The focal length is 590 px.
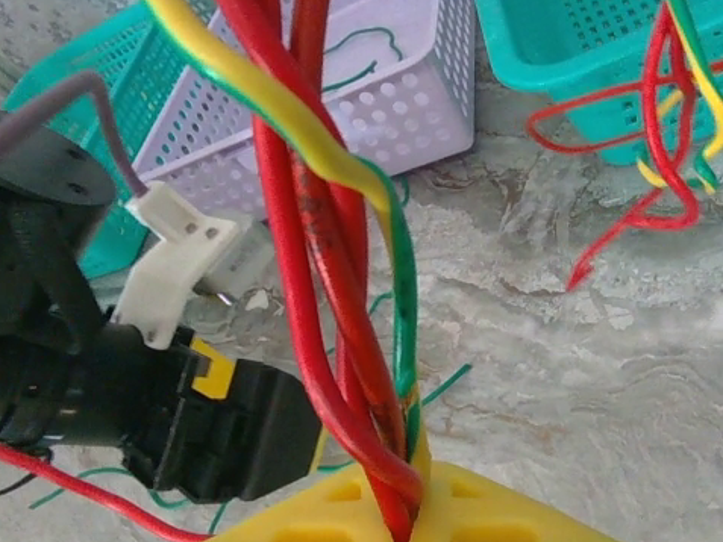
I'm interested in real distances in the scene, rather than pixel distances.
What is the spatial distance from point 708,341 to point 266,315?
0.923 ft

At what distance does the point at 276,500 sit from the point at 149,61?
45.8cm

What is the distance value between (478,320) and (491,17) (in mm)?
161

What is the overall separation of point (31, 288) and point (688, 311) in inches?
10.77

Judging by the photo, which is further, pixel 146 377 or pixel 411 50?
pixel 411 50

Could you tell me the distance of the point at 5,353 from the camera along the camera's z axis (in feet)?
0.706

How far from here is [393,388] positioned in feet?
0.214

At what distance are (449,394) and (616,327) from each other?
0.092m

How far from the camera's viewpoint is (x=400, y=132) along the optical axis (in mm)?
378

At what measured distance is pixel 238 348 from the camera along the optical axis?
42.2 cm

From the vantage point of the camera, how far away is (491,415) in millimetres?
293

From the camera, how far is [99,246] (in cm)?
53.3

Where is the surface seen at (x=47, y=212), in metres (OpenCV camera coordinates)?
(-0.099, -0.019, 0.193)

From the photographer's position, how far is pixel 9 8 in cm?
79.7

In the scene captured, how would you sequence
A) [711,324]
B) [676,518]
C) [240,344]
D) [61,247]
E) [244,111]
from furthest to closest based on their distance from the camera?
[244,111]
[240,344]
[711,324]
[676,518]
[61,247]

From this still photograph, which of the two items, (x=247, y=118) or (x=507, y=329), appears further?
(x=247, y=118)

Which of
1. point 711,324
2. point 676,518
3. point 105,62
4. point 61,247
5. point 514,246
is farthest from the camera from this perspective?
point 105,62

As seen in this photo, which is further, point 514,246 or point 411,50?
point 411,50

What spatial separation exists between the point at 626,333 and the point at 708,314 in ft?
0.122

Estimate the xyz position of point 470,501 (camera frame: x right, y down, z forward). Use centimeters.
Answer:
(1.4, 3.0, 7.6)

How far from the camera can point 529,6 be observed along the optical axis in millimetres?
380

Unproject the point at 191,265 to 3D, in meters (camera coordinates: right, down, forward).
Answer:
(-0.077, -0.002, 0.274)

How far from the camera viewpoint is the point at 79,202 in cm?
20.2
